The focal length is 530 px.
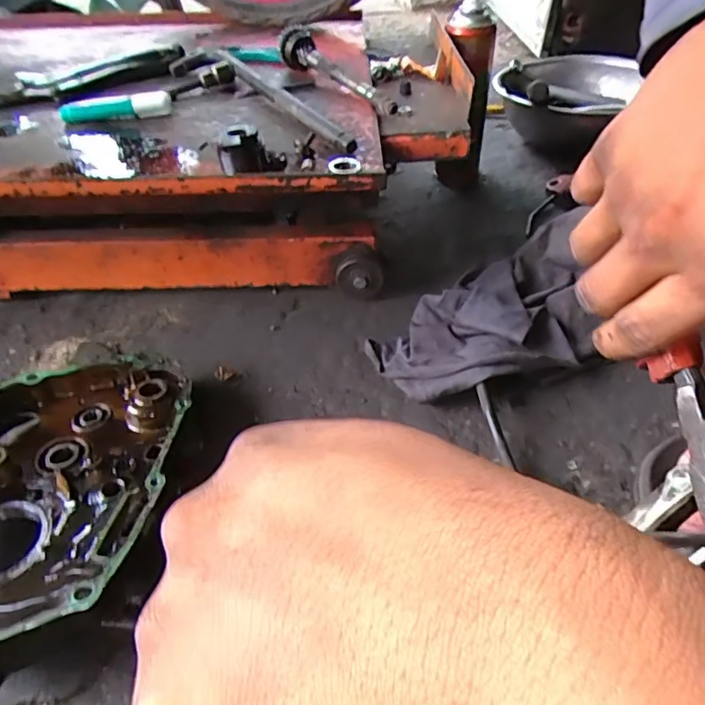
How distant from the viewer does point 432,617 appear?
7.8 cm

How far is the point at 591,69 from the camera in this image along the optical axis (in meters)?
0.885

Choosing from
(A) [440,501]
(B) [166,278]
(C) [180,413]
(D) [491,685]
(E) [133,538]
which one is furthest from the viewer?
(B) [166,278]

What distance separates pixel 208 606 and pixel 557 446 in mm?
386

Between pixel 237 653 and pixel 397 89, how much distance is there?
0.615m

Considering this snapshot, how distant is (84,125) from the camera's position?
0.508 meters

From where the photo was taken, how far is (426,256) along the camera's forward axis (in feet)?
2.178

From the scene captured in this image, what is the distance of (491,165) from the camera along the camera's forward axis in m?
0.798

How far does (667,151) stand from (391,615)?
7.02 inches

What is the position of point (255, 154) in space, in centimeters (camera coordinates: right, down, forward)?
(-7.9, -16.0, 42.6)

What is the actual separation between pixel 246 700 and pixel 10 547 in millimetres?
362

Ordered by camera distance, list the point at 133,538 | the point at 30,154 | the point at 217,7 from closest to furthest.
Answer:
the point at 133,538
the point at 30,154
the point at 217,7

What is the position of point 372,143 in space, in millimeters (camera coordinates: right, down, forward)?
(18, -187, 473)

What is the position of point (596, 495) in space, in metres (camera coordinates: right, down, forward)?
(0.185, 0.108, 0.400)

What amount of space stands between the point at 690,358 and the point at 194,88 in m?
0.555

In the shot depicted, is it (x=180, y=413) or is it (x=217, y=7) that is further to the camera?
(x=217, y=7)

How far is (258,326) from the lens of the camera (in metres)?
0.560

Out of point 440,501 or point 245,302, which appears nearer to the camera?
point 440,501

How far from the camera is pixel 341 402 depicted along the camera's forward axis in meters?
0.477

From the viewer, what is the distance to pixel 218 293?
585mm

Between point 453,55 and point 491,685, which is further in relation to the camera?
point 453,55

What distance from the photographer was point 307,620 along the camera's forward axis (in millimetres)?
87

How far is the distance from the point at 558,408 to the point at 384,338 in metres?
0.170
